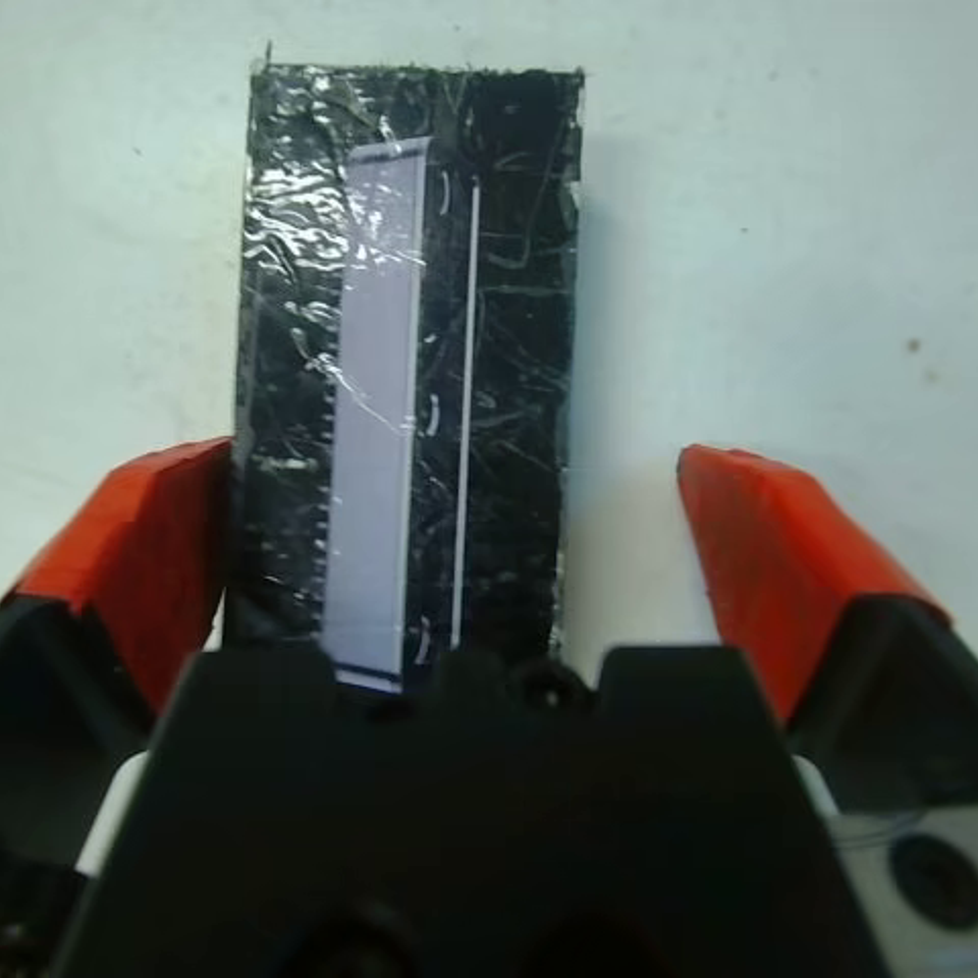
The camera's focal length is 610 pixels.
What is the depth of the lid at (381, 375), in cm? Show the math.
Physical size ≈ 5.7 cm
Endpoints: (239, 369), (567, 385)
Apparent size = √((567 − 239)² + (385 − 369)²) = 328 px
Distance from the camera = focal length × physical size ÷ apparent size = 610 × 5.7 ÷ 328 = 10.6 cm
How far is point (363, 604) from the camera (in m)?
0.105
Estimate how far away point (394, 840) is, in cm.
4.6
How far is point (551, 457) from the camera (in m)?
0.104
